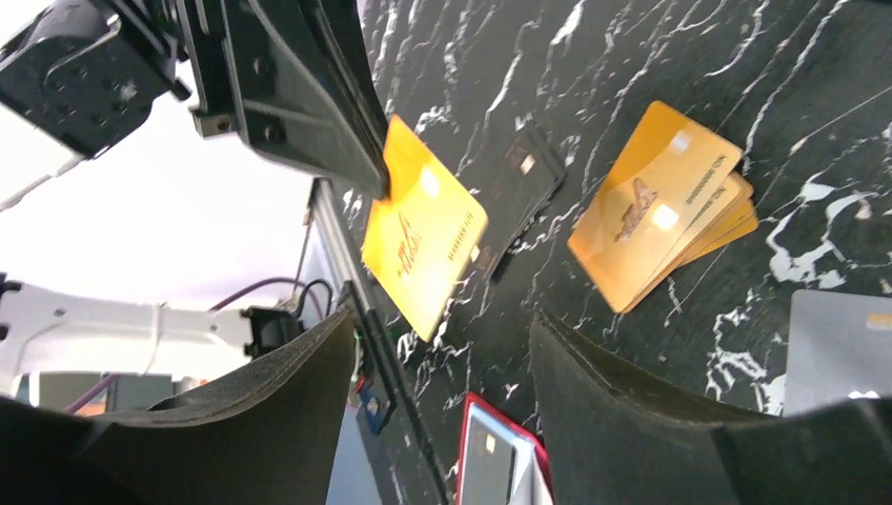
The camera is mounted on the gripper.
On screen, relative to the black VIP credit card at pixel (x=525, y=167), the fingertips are lower.
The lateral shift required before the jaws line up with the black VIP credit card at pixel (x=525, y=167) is 57 mm right.
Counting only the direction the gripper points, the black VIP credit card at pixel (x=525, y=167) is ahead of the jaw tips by 163 mm.
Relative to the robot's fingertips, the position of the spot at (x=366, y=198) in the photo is higher.
